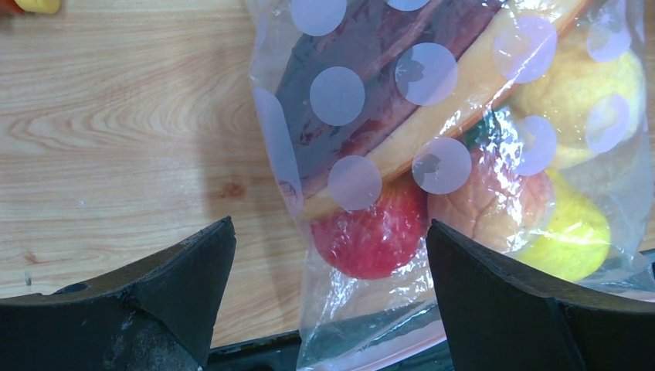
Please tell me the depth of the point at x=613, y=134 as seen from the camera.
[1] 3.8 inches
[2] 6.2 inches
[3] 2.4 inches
[2] 6.2 inches

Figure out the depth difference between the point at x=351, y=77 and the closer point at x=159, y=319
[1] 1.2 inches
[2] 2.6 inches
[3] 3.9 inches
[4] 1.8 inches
[2] 2.6 inches

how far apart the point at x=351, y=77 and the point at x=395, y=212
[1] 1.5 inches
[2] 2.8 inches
[2] 2.8 inches

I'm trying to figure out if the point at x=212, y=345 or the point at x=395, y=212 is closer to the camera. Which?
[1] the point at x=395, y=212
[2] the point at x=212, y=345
[1] the point at x=395, y=212

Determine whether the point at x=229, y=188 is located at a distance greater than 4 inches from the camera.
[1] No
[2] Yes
[2] Yes

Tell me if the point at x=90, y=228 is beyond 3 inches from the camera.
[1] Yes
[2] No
[1] Yes

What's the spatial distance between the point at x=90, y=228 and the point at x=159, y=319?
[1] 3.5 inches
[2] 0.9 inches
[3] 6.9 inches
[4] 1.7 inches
[3] 6.9 inches

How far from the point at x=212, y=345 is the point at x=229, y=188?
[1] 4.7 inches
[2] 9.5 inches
[1] 4.7 inches

